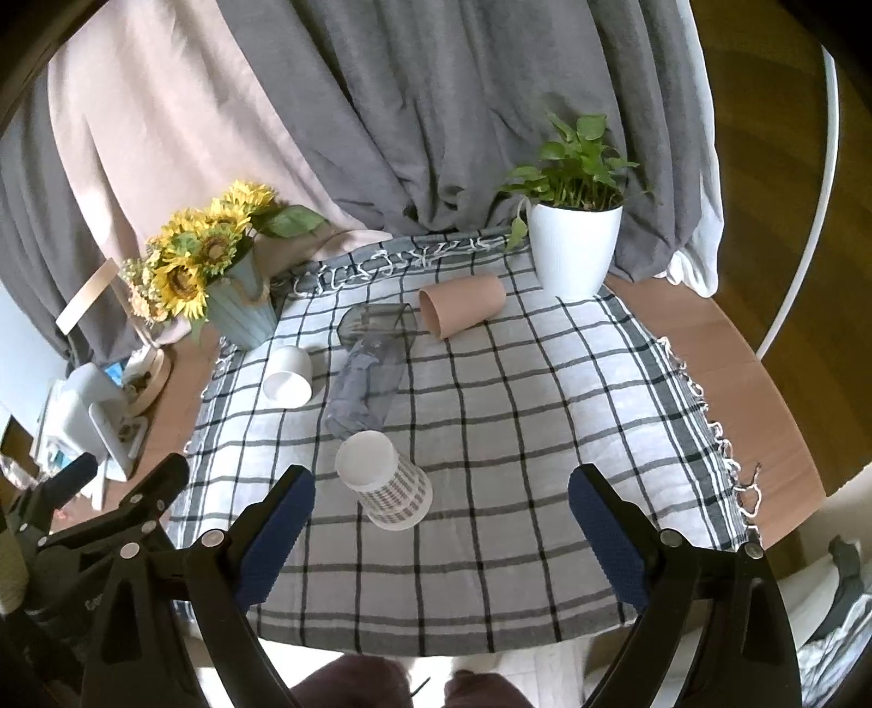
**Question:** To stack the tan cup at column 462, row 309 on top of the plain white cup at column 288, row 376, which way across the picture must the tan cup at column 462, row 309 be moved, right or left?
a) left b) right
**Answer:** a

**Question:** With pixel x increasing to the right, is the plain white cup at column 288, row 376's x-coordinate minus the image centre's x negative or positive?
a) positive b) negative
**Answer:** b

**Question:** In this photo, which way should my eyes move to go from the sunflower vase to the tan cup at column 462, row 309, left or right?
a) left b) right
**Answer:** b

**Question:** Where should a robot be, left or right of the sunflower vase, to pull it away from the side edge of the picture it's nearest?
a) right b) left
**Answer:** a

